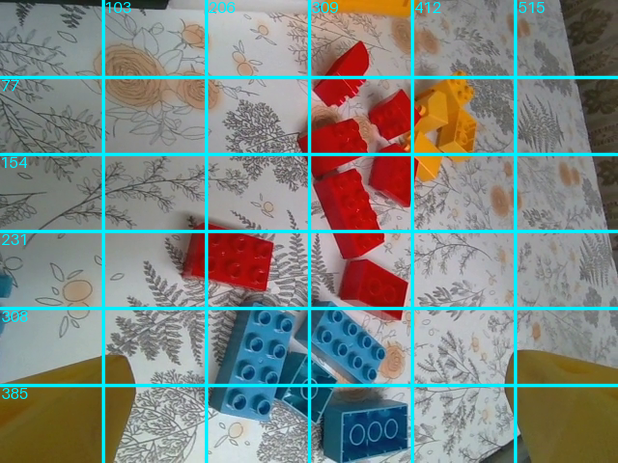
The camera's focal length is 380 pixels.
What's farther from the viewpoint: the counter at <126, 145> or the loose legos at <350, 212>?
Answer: the loose legos
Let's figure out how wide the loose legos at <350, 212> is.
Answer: ~36 mm
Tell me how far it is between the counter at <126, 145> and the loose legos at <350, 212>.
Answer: ~156 mm
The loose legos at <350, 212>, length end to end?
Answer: ~64 mm
